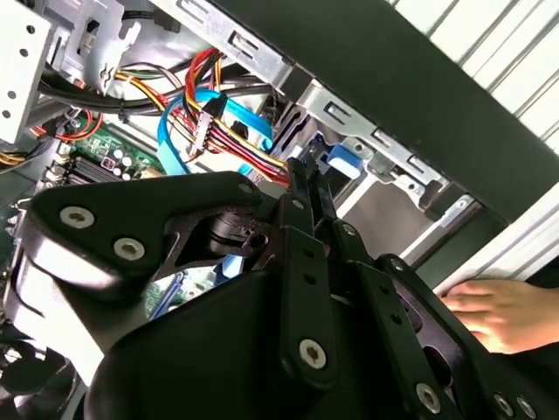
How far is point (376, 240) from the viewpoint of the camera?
25.7cm

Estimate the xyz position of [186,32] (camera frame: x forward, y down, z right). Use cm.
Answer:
(28.3, -14.4, -7.6)

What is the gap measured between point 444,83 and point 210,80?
149 millimetres

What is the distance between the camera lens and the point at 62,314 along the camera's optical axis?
69mm

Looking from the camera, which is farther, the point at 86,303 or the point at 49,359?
the point at 49,359

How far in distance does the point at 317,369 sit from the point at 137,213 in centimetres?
5.2

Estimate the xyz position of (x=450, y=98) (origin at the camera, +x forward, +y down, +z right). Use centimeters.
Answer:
(14.1, -4.5, 7.1)

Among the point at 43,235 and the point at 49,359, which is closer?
the point at 43,235

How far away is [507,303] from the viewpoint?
38.8 cm

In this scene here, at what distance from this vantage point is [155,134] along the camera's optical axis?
32.0 centimetres

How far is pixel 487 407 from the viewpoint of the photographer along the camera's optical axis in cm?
7.7

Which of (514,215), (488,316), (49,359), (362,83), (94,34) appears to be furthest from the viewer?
(488,316)

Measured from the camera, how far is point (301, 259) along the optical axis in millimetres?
89

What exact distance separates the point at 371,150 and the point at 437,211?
4.5 centimetres

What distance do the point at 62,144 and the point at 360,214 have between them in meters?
0.275

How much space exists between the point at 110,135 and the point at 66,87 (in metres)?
0.090

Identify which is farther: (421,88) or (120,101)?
(120,101)

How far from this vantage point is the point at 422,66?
0.135 metres

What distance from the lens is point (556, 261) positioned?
414 millimetres

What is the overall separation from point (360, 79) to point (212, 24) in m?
0.061

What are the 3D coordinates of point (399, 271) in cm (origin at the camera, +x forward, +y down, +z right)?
(11.8, 2.2, 4.1)

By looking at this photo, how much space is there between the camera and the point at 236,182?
11.4cm

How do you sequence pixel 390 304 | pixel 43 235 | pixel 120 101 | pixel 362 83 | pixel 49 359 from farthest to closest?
1. pixel 49 359
2. pixel 120 101
3. pixel 362 83
4. pixel 390 304
5. pixel 43 235
